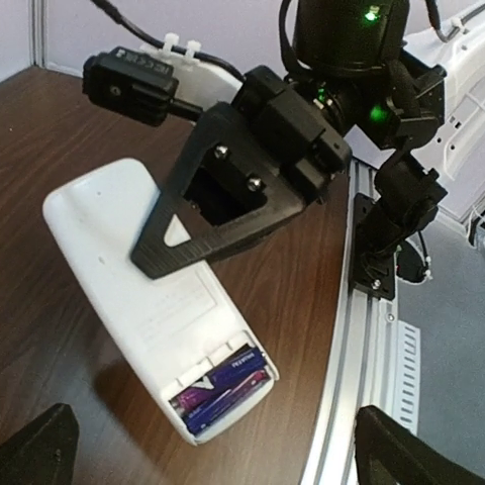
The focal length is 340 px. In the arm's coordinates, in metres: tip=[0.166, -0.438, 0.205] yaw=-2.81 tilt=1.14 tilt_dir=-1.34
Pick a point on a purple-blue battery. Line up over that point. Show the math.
Purple-blue battery: at (199, 419)
Spot straight below the gripper: (190, 449)
Gap right in the image ≈ 0.003 m
Gap up in the image ≈ 0.013 m
Image right, in the arm's axes = (cos(yaw), sin(yaw)) = (cos(-2.81), sin(-2.81)) = (-0.946, -0.326)
Image up, in the arm's axes = (-sin(yaw), cos(yaw)) = (0.326, -0.946)
Move = gap right * image right + gap up * image up = 0.003 * (-0.946, -0.326) + 0.013 * (0.326, -0.946) = (0.001, -0.013) m
New position = tip + move = (0.166, -0.438) + (0.001, -0.013) = (0.167, -0.451) m
Distance to move = sqrt(0.001^2 + (-0.013)^2) = 0.013 m
Lined up before moving (within 0.02 m)? 0.013 < 0.02, so yes
